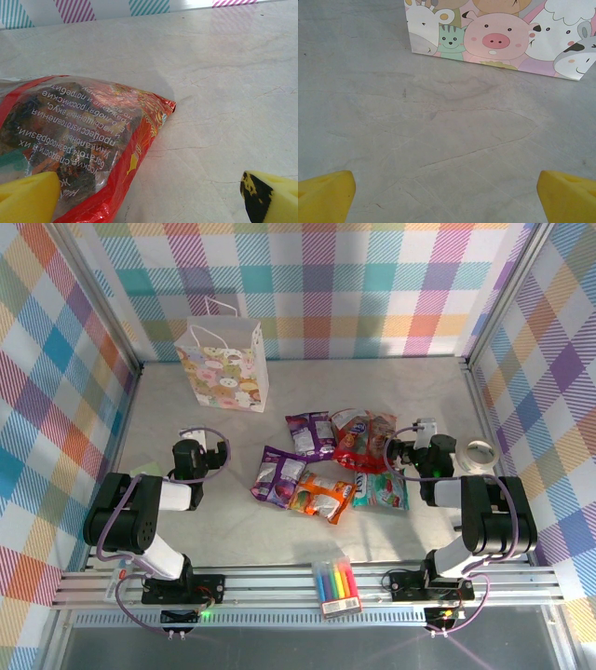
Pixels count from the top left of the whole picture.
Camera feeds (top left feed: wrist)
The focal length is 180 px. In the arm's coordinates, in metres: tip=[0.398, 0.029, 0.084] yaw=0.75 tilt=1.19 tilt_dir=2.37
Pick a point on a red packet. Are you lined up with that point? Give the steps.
Red packet: at (93, 134)
Spot straight below the gripper: (161, 214)
Offset right in the picture ≈ -0.040 m
Offset up in the picture ≈ 0.037 m
Picture right, in the arm's axes = (cos(yaw), sin(yaw)) = (cos(0.75), sin(0.75)) = (0.732, 0.682)
Picture up, in the arm's axes = (-sin(yaw), cos(yaw)) = (-0.682, 0.732)
Move = offset right · picture right + offset up · picture up = -0.040 · (0.732, 0.682) + 0.037 · (-0.682, 0.732) = (-0.055, 0.000) m
Goal = tip + move = (0.398, 0.029) + (-0.055, 0.000) = (0.343, 0.029) m
Distance to move = √((-0.055)² + 0.000²) = 0.055 m
Lined up (within 0.02 m)? 0.055 ≥ 0.02, so no
